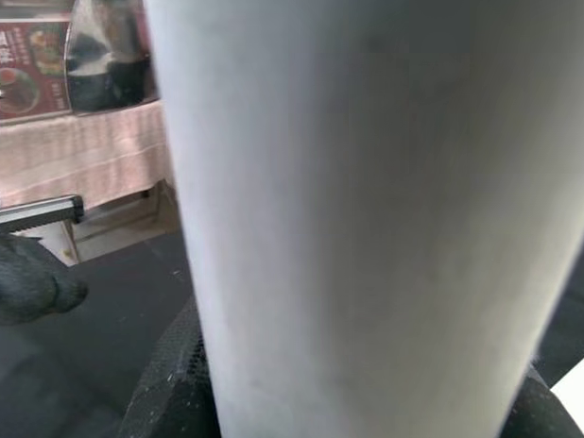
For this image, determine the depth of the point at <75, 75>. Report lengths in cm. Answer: 59.1 cm
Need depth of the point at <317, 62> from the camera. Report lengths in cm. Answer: 4.0 cm
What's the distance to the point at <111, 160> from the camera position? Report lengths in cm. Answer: 67.0 cm
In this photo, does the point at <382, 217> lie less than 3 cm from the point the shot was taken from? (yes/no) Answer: no
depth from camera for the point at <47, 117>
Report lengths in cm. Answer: 58.4 cm
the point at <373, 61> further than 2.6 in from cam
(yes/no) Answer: no
